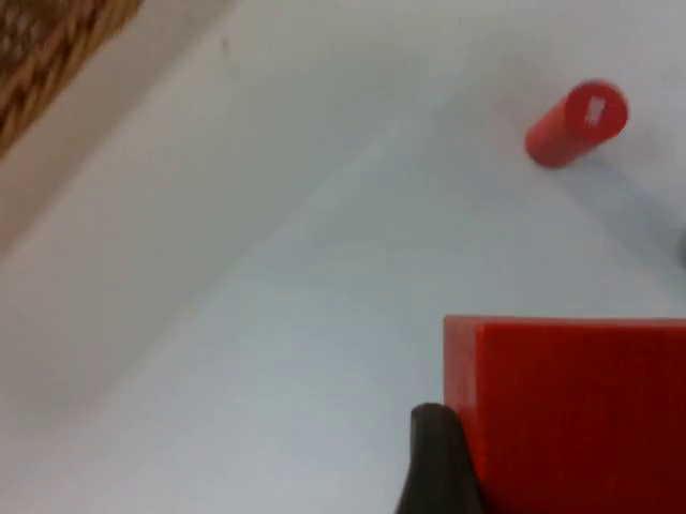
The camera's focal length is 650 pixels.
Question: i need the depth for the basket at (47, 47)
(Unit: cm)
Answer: 32.0 centimetres

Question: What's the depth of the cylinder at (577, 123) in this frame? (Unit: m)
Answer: 0.292 metres

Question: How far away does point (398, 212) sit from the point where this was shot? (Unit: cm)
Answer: 34.8 centimetres

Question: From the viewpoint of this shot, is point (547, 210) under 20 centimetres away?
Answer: no

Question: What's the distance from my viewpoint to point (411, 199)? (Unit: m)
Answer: 0.348 metres

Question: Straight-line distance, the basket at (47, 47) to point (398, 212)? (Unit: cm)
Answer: 19.1 centimetres

